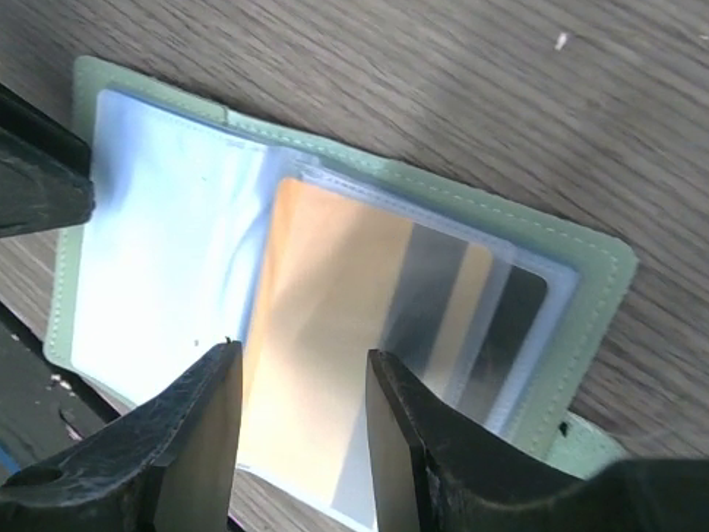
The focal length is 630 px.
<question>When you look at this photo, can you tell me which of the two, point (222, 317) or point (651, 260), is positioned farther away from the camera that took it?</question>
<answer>Point (222, 317).</answer>
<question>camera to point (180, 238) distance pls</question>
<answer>17 centimeters.</answer>
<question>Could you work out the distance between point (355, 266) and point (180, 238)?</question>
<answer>5 centimeters.</answer>
